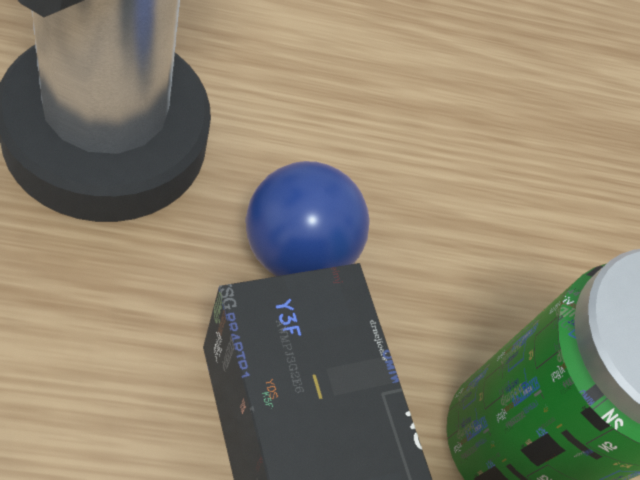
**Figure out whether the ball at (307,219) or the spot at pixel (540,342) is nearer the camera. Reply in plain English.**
The nearer one is the spot at pixel (540,342).

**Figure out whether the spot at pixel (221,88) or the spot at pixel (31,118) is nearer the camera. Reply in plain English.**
The nearer one is the spot at pixel (31,118).

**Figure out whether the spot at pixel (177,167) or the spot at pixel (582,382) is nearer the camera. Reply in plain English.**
The nearer one is the spot at pixel (582,382).

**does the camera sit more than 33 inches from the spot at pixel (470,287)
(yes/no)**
no

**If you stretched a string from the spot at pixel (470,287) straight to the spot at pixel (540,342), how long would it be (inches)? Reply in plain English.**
Around 5.8 inches.

